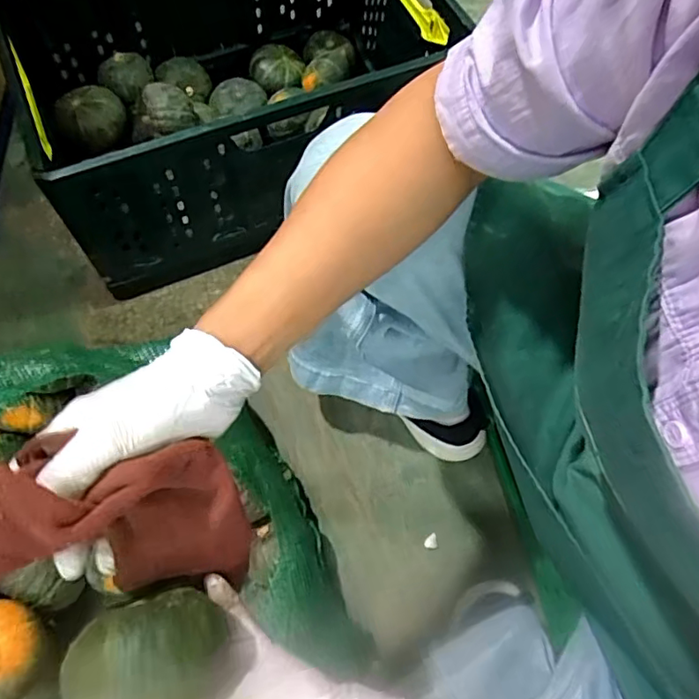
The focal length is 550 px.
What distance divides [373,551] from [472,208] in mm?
519

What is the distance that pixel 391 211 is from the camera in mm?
349

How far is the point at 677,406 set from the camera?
0.237 meters

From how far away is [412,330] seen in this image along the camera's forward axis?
489 millimetres

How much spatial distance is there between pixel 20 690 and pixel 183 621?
41.7cm

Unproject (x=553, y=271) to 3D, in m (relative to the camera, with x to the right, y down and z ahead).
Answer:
(0.160, -0.062, 0.439)

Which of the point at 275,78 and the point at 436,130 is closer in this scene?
the point at 436,130

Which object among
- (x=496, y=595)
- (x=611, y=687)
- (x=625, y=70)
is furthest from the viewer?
(x=496, y=595)

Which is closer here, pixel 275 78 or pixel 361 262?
pixel 361 262

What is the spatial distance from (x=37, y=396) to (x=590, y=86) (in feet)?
2.160

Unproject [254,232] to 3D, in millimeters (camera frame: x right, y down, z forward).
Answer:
(-152, -188, 861)

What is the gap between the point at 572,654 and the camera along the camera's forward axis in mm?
440

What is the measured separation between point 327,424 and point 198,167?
39.5cm

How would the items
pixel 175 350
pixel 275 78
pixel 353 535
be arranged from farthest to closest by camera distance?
pixel 275 78 → pixel 353 535 → pixel 175 350

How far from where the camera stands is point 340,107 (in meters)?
0.701

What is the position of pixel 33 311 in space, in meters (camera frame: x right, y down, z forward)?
(-0.501, -0.061, 0.853)

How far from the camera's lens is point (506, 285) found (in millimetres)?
435

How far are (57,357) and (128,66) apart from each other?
0.506 meters

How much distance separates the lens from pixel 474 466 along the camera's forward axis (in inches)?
31.78

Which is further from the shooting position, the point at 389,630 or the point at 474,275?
the point at 389,630

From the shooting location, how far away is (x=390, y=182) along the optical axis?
341mm

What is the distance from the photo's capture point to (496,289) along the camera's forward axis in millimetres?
436

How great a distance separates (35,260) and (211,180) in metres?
0.366
